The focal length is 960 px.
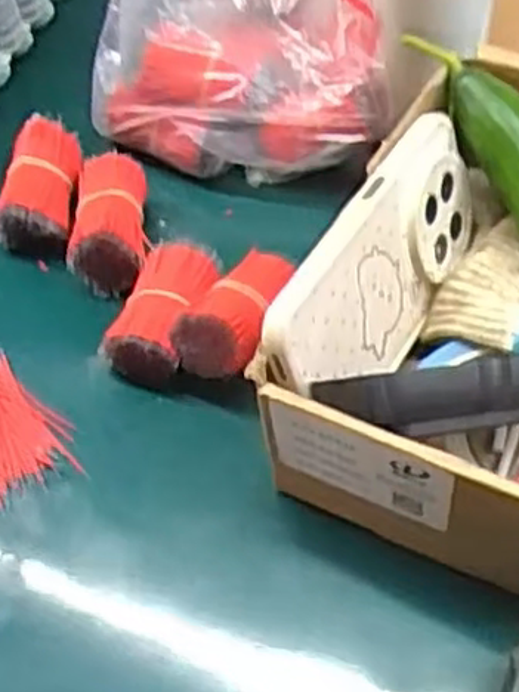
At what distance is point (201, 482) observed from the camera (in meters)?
0.433

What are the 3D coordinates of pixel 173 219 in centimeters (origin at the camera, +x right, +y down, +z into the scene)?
(-4.9, -7.2, 55.7)

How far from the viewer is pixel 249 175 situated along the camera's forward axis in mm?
539

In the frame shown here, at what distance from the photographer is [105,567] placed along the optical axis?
418 mm

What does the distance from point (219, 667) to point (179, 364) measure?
0.138 m

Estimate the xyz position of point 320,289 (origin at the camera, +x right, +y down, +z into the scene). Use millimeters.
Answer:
(24, -22, 386)

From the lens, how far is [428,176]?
0.441 metres

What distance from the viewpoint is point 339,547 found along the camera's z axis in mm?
414

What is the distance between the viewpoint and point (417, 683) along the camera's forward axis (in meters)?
0.384

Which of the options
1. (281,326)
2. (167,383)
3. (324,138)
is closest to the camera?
(281,326)

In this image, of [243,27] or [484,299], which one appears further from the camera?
[243,27]

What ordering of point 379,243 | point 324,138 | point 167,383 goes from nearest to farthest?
1. point 379,243
2. point 167,383
3. point 324,138

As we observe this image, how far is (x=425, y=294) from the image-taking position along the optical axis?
0.460 m

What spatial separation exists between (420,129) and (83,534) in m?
0.238

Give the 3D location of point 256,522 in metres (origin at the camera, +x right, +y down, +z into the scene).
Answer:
(-0.001, 0.078, 0.422)

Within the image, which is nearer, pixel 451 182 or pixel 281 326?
pixel 281 326

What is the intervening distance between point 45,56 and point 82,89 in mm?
35

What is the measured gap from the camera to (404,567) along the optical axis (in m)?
0.407

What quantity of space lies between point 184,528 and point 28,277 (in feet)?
0.572

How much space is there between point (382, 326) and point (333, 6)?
0.177m

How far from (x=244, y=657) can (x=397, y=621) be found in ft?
0.221

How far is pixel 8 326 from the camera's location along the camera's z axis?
1.625 feet
